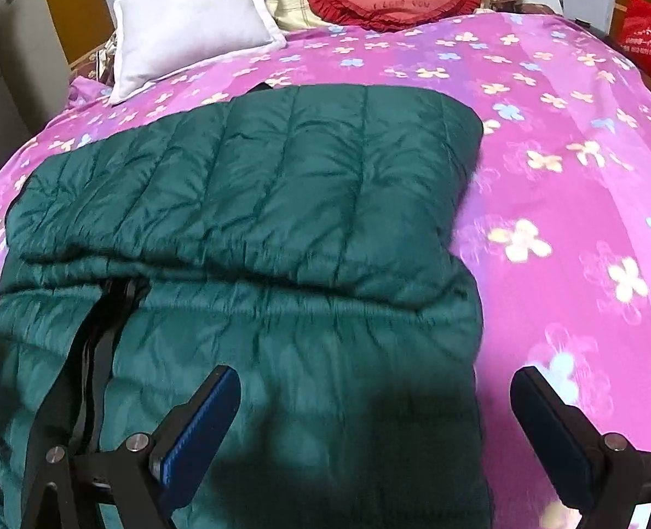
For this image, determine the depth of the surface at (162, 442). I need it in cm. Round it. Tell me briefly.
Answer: The depth at the surface at (162, 442) is 7 centimeters.
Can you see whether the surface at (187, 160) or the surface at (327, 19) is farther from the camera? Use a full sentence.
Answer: In terms of distance to the camera, between the surface at (187, 160) and the surface at (327, 19) the larger belongs to the surface at (327, 19).
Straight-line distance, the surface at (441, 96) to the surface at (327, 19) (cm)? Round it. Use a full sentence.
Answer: Between the surface at (441, 96) and the surface at (327, 19), the distance is 75 centimeters.
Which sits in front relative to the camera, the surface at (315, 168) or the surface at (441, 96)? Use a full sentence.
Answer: Of the surface at (315, 168) and the surface at (441, 96), the lower depth value goes to the surface at (315, 168).
